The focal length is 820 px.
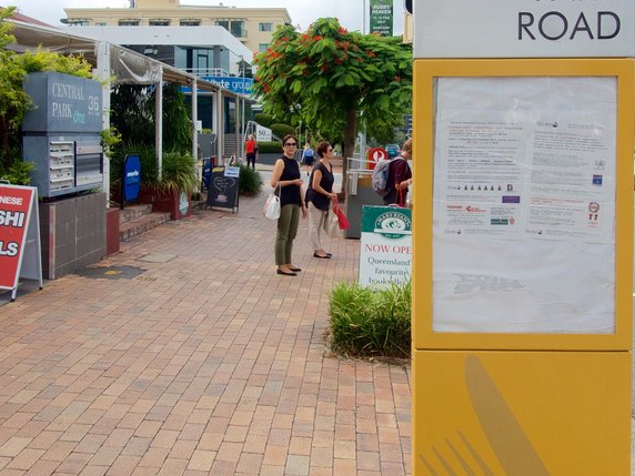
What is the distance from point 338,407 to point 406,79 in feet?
36.0

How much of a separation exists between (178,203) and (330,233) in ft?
14.5

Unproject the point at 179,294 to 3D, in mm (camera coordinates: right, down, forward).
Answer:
(-1474, 602, 8754)

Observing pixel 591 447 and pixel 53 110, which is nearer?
pixel 591 447

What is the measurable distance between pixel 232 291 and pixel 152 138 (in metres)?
8.52

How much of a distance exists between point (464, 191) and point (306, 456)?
7.05 feet

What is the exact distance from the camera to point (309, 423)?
5.05 metres

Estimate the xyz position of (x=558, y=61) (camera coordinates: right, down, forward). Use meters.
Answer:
(0.88, -0.64, 2.95)

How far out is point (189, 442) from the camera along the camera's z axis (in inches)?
185

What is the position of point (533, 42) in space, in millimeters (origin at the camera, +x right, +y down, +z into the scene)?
(794, -718, 2970)

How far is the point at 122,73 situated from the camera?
44.4 feet

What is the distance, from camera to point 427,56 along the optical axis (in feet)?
9.75

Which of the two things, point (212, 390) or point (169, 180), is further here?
point (169, 180)

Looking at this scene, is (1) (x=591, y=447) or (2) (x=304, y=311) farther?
(2) (x=304, y=311)

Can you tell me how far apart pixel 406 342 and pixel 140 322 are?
251cm

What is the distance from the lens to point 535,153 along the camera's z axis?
9.80 ft

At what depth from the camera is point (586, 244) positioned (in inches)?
119

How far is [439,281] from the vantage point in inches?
119

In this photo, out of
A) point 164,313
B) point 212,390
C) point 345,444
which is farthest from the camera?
point 164,313

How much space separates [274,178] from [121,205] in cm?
544

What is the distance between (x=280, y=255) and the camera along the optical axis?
33.5ft

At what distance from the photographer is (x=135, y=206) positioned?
48.6 ft

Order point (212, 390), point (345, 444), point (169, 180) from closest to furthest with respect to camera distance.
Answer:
point (345, 444) < point (212, 390) < point (169, 180)
